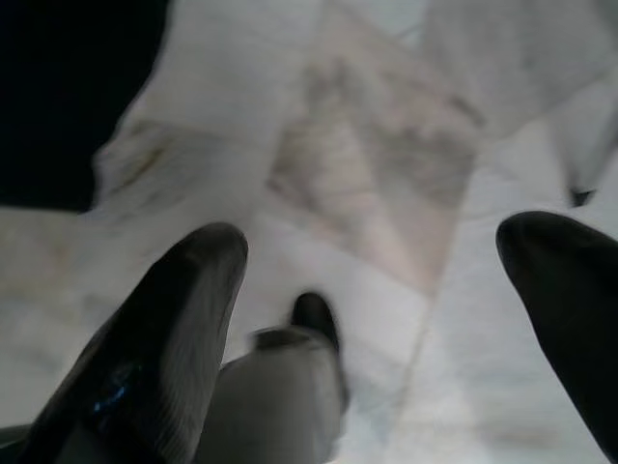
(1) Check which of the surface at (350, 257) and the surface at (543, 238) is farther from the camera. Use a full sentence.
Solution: Of the two, the surface at (350, 257) and the surface at (543, 238), the farther is the surface at (350, 257).
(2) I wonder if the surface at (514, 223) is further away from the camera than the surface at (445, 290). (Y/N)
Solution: N
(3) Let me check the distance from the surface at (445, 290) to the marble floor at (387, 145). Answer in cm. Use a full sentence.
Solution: As the crow flies, the surface at (445, 290) to the marble floor at (387, 145) is 24.0cm.
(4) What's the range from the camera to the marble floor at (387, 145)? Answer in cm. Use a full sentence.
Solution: As far as I can tell, the marble floor at (387, 145) is 61.1cm from the camera.
